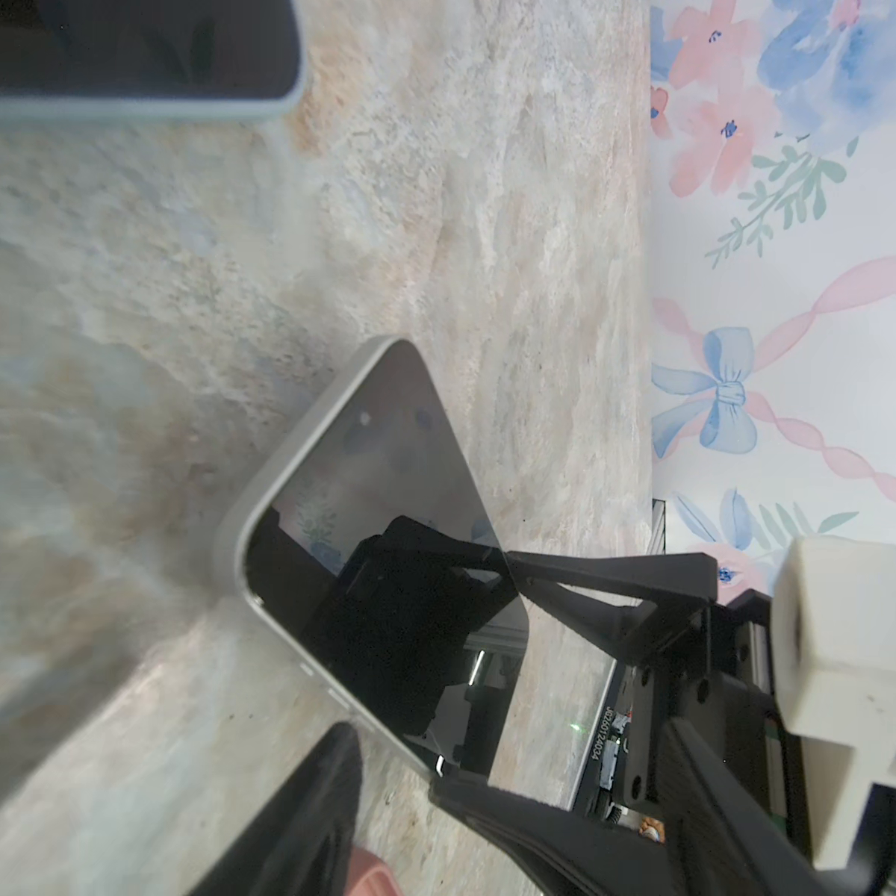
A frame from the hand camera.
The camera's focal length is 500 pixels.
Q: how far are the fingertips from the phone at 411,636?
5 cm
